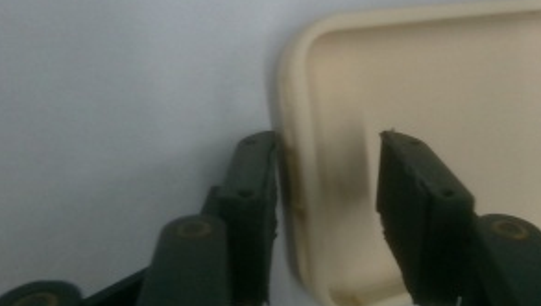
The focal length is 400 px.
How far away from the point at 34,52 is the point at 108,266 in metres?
0.06

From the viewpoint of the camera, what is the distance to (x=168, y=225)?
0.07 m

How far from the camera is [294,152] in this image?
0.10m

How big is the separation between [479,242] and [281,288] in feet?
0.23

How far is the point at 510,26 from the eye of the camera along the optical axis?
0.12 metres

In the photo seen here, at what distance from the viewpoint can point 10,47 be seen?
0.314 ft

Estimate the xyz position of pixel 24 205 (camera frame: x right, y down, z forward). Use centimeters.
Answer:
(-6.0, 1.3, 10.2)

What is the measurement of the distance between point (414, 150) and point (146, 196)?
0.226 feet

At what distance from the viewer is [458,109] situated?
0.12 meters

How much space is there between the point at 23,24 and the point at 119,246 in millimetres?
59

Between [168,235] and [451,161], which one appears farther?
[451,161]

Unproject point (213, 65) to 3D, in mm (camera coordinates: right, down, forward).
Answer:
(-15, -23, 106)

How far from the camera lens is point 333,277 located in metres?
0.12

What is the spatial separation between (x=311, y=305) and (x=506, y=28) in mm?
107

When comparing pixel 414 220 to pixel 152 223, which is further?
pixel 152 223

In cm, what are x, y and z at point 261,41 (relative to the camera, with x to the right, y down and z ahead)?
(-0.2, -3.0, 10.8)

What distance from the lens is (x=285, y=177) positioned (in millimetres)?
99

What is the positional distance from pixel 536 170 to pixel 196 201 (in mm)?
115

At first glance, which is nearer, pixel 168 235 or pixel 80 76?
pixel 168 235

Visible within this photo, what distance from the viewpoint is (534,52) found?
0.13 meters

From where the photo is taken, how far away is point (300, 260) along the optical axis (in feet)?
0.39
